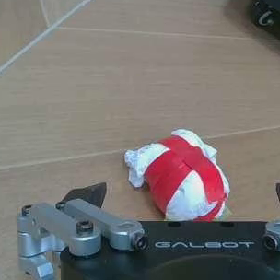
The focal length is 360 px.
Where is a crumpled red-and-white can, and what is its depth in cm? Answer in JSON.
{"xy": [180, 175], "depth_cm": 23.7}
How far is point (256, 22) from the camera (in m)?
0.51
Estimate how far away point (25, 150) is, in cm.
24.9
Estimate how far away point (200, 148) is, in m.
0.26
